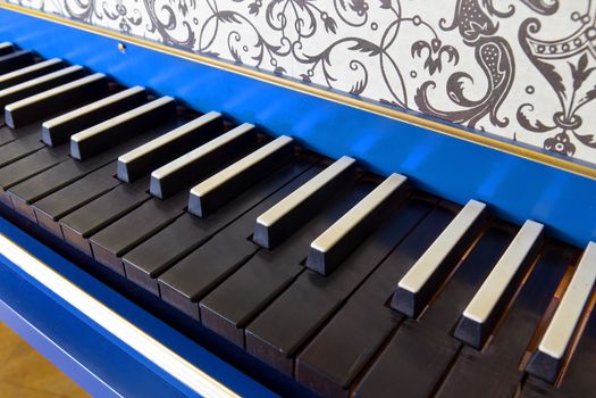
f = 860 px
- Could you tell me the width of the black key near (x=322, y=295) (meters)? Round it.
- about 0.02 meters
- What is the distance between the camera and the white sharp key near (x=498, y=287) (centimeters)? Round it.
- about 40 centimeters
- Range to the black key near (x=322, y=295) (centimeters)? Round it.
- about 41 centimeters
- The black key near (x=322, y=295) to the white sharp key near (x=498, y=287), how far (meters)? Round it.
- about 0.08 meters
